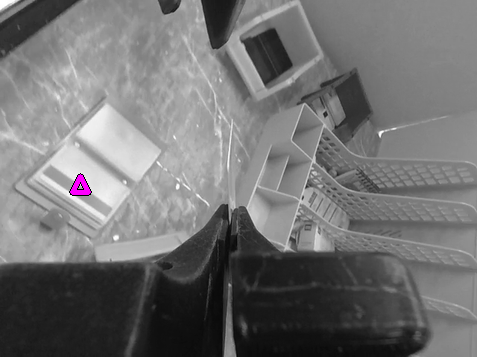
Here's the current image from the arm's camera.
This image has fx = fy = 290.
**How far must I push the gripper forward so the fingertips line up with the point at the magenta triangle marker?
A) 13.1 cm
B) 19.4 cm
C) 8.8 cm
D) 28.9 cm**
A

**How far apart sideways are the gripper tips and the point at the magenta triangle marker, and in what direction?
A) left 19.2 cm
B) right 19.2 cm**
A

